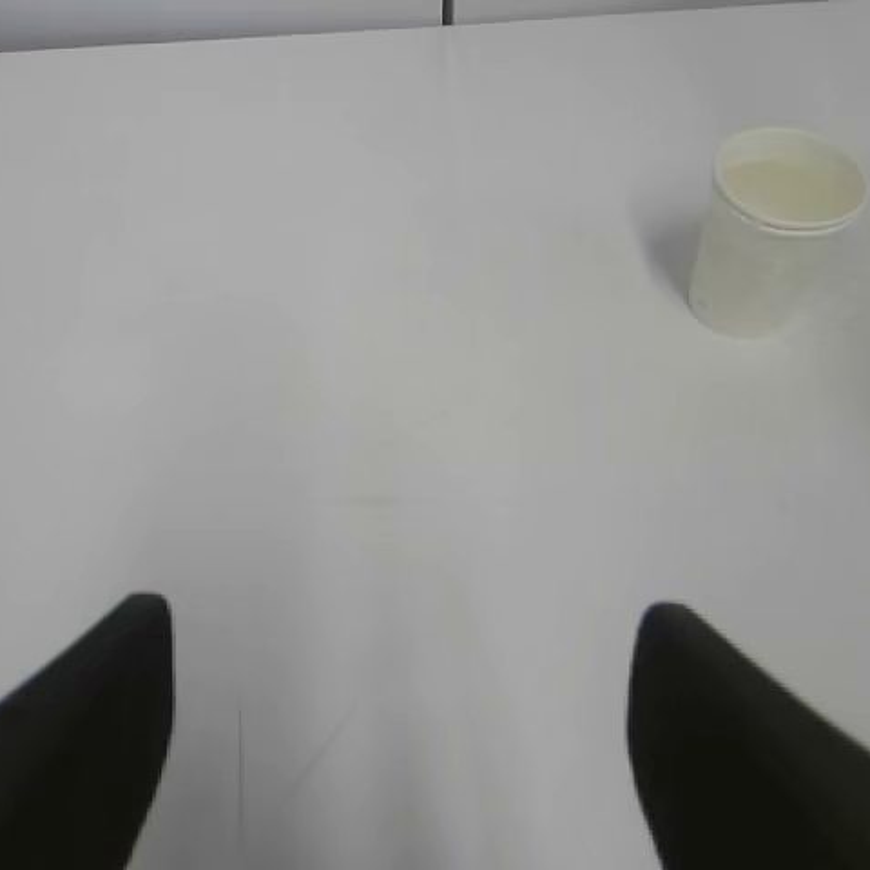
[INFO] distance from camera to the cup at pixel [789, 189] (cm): 41.8
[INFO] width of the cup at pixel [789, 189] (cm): 6.1
